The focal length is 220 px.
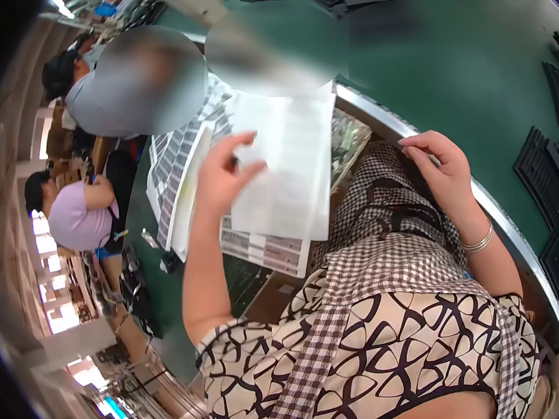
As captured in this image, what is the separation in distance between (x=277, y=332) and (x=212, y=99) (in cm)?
48.5

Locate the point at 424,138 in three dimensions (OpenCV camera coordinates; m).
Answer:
(0.171, -0.086, 0.203)

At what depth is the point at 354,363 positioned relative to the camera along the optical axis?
0.14 meters

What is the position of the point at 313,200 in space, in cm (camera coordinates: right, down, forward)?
(5.5, -1.5, 34.1)

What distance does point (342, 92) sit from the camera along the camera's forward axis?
0.34 m

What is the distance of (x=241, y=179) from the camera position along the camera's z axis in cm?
26.9

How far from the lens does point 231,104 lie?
409 mm

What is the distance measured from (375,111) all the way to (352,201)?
23.7 centimetres

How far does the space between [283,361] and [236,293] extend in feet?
1.01

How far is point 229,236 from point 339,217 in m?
0.26

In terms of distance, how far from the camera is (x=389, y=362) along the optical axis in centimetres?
12.9

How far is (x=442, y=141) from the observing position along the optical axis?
7.47 inches

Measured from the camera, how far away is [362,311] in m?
0.17

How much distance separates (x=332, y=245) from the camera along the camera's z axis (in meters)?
0.47

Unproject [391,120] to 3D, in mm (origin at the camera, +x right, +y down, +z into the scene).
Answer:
(188, -154, 309)

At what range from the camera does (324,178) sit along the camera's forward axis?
1.087 feet
